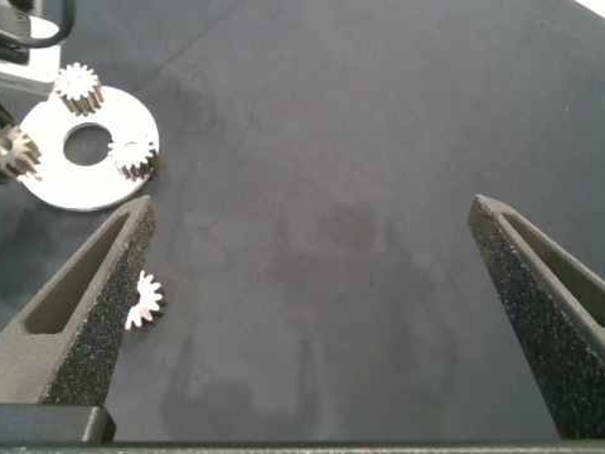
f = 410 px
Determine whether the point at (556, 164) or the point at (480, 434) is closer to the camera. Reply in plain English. That's the point at (480, 434).
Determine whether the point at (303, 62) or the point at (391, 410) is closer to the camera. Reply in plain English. That's the point at (391, 410).
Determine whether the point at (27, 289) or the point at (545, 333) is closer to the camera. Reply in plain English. That's the point at (545, 333).
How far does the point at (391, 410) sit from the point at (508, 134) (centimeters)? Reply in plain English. roughly 34 cm
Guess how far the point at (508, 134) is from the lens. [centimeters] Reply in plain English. It's roughly 49 cm from the lens.
